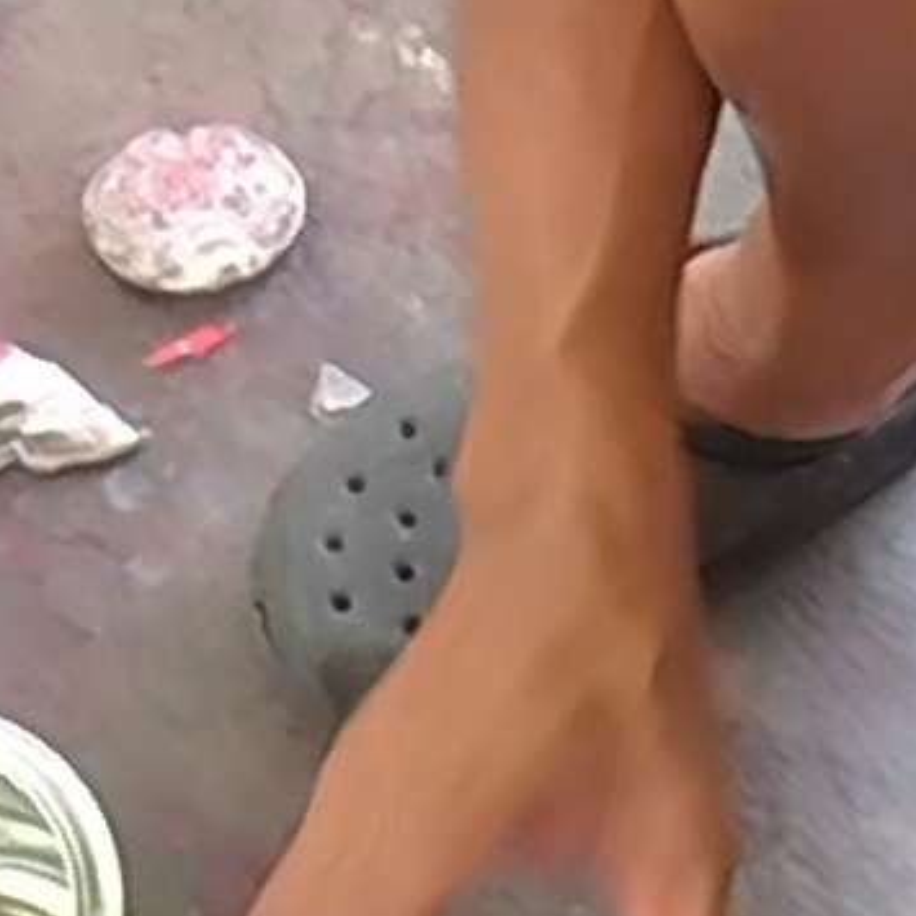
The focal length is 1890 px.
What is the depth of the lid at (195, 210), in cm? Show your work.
Edge pixels: (81, 210), (308, 210)
Actual span ~ 8.2 cm
Span in the image = 308 - 81 = 227 px
Distance = focal length * actual span / span in the image = 1890 * 8.2 / 227 = 68.3 cm
